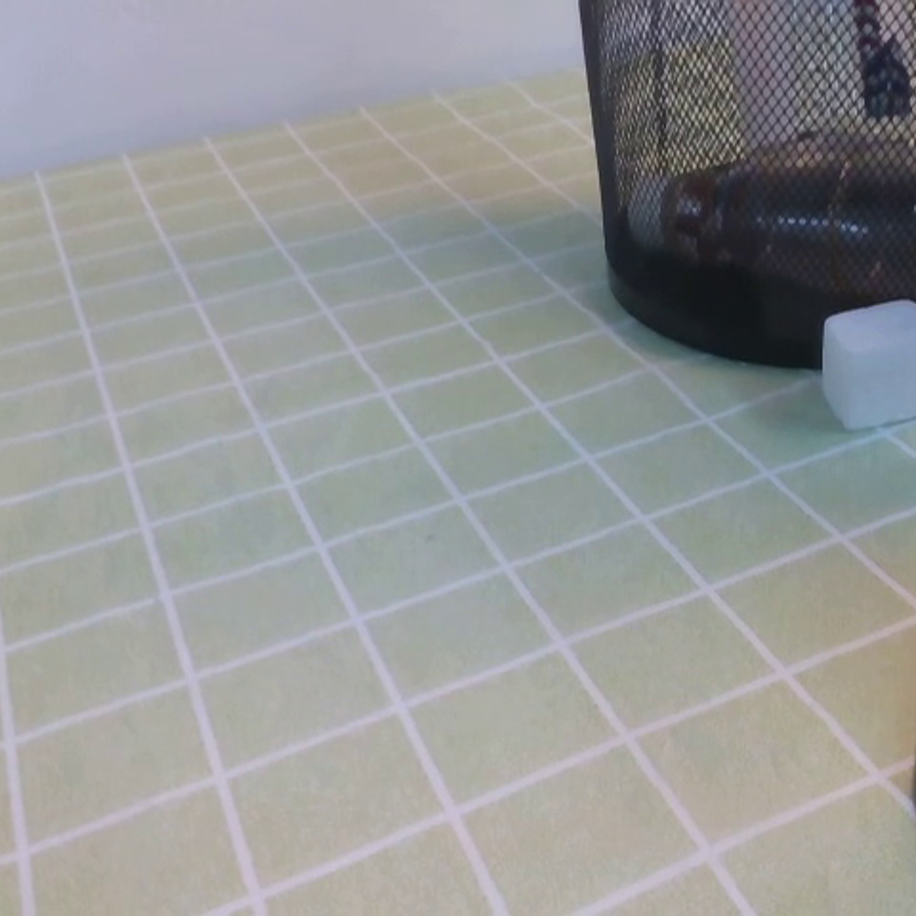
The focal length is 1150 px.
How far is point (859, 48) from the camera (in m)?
0.374
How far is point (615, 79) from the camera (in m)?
0.424
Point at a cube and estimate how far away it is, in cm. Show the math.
Location: (882, 363)
Edges: (870, 306), (895, 423)
Size in pixels = √((895 − 870)² + (423 − 306)²) = 120 px
Physical size ≈ 4.1 cm
Depth = focal length × physical size ÷ size in pixels = 1150 × 4.1 ÷ 120 = 39.3 cm
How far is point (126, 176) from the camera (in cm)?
63.2
